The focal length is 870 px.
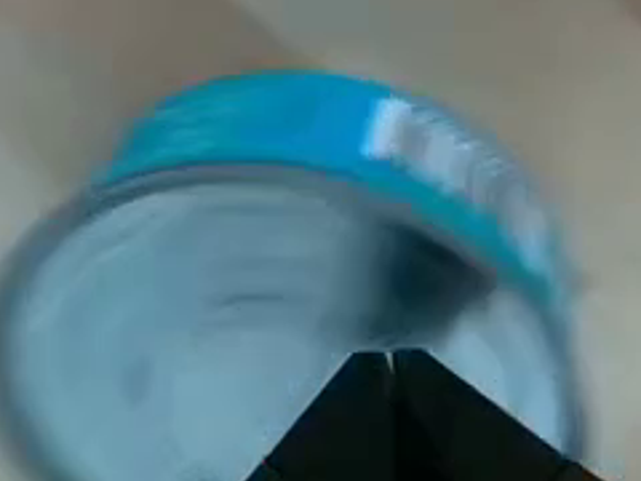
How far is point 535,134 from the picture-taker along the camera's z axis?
0.408ft

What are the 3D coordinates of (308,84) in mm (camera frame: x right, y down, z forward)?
(-2, -22, 120)

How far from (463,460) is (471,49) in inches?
2.51

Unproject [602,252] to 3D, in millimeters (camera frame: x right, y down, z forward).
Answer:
(43, 2, 133)

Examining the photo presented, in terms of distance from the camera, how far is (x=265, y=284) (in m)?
0.112

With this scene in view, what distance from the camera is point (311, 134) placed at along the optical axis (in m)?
0.106

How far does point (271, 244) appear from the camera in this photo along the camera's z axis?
108 mm

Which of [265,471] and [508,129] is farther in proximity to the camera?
[508,129]

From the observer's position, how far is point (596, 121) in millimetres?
122

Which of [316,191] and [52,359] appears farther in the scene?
[52,359]

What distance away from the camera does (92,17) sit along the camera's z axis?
12.7cm

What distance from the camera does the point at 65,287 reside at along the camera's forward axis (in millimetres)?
115

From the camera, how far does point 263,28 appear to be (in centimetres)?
12.3

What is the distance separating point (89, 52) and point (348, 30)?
39 millimetres

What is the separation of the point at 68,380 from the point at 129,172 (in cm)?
3.6

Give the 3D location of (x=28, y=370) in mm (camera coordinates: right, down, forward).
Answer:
(-42, 19, 124)

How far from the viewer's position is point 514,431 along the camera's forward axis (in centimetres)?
8.1

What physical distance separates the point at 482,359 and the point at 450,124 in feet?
0.109

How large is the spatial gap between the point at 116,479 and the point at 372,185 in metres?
0.067

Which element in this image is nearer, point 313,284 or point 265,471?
point 265,471

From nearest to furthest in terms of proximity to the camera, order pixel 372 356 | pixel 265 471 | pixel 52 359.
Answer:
pixel 265 471 → pixel 372 356 → pixel 52 359

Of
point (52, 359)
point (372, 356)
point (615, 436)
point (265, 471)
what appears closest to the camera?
point (265, 471)

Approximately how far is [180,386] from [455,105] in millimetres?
56
